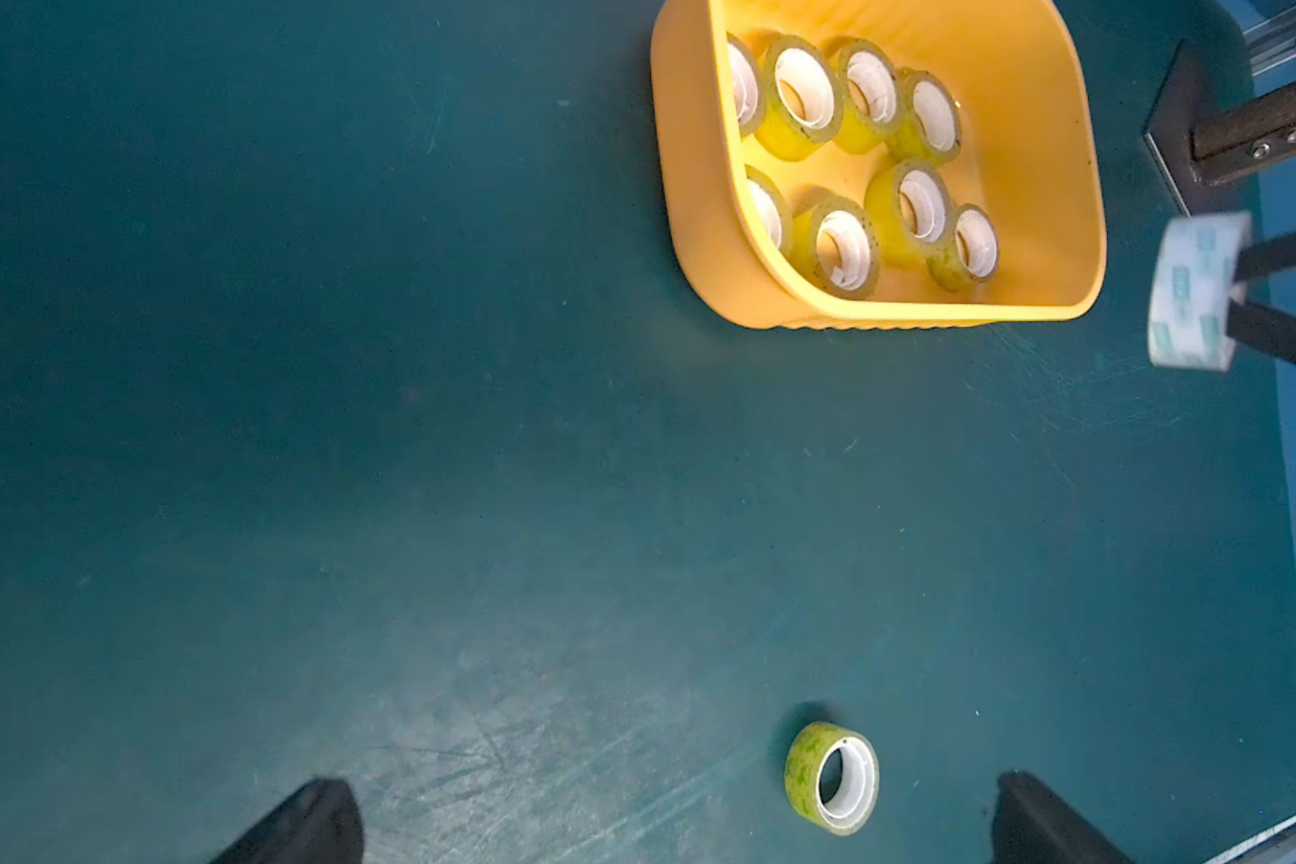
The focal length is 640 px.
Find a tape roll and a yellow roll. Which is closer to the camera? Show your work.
Tape roll: pixel (837, 813), depth ~ 27.3 cm
Yellow roll: pixel (927, 138), depth ~ 34.6 cm
Compare the depths: 27.3 < 34.6
Closer: tape roll
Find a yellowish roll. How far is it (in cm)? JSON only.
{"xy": [908, 198], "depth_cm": 33.8}
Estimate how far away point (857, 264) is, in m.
0.30
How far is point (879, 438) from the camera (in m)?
0.32
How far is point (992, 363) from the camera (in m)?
0.38
